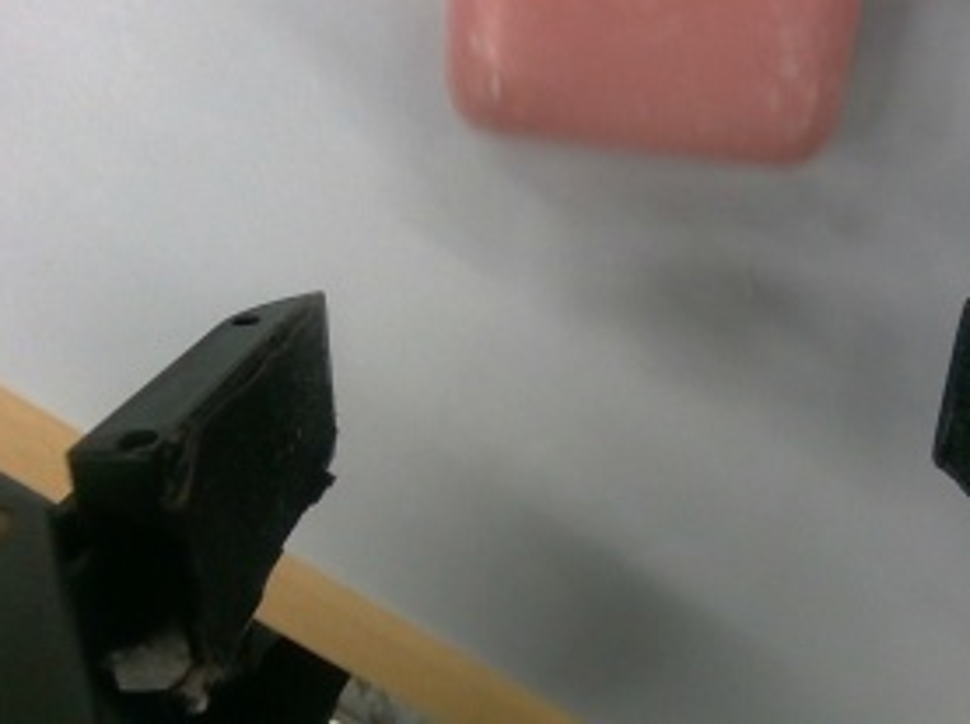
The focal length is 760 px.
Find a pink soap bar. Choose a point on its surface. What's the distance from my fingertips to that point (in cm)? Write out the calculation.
Where the fingertips would meet: at (619, 348), depth ≈ 11.2 cm
Pink soap bar: at (656, 1), depth ≈ 9.3 cm
Forward = object depth - fingertip depth = 9.3 - 11.2 = -1.9 cm
Right of the fingertips ≈ 0.3 cm
Down from the fingertips ≈ -4.4 cm
Total distance = sqrt(forward^2 + right^2 + down^2) = sqrt((-1.9)^2 + 0.3^2 + (-4.4)^2) = 4.8 cm
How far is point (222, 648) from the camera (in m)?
0.069
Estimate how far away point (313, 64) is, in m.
0.132
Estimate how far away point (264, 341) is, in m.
0.081
